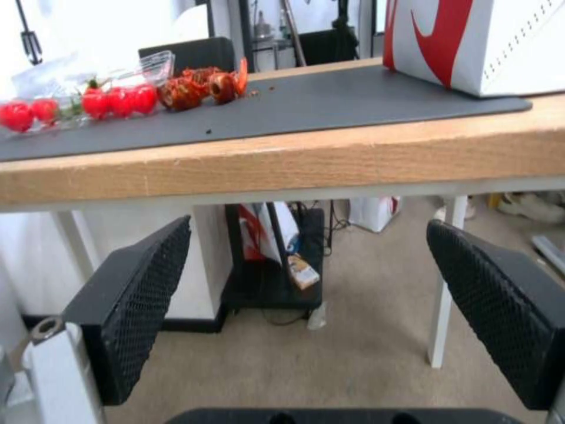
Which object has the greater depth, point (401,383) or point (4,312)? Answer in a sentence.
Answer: Point (4,312) is the farther one.
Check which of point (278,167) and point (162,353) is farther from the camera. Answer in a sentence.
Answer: My answer is point (162,353).
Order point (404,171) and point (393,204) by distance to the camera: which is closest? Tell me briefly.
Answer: Point (404,171), I think.
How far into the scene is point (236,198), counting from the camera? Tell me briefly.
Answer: Estimated at 208 mm.
